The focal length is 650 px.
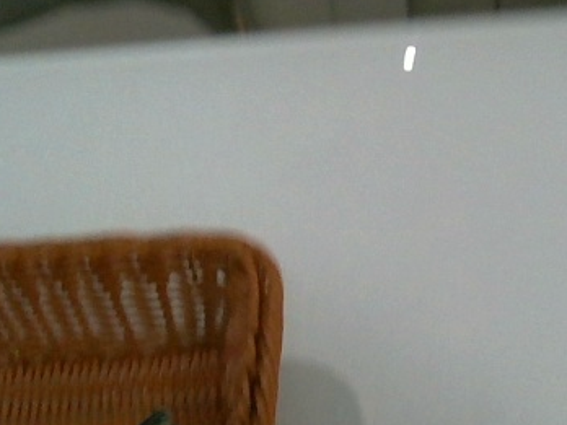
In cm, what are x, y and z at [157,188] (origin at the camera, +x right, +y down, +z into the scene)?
(-8.2, -1.5, 44.6)

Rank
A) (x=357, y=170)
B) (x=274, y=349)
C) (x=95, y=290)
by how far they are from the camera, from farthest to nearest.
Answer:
1. (x=357, y=170)
2. (x=95, y=290)
3. (x=274, y=349)

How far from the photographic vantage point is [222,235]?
30.1cm

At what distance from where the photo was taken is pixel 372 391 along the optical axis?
319mm

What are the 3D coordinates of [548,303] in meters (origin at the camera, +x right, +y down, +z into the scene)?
(0.145, 0.049, 0.339)

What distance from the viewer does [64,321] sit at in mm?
336

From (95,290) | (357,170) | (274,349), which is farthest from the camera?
(357,170)

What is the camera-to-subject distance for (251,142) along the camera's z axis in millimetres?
463

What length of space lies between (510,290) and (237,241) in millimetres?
158

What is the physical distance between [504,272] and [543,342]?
4.9 cm

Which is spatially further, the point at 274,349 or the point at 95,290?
the point at 95,290

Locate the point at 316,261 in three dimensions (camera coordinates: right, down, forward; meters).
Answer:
(0.020, 0.029, 0.380)

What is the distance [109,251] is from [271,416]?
11.5cm

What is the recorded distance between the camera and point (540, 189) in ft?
1.295

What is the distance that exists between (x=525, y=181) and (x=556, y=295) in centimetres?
8.9

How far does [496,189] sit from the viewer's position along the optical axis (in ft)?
1.313

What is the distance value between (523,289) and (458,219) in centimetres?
6.2

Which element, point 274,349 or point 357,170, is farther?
point 357,170

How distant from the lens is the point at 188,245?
0.988 ft

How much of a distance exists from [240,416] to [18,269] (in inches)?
5.75

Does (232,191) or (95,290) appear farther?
(232,191)

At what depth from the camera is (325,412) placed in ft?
1.034

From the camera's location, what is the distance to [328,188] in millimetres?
421
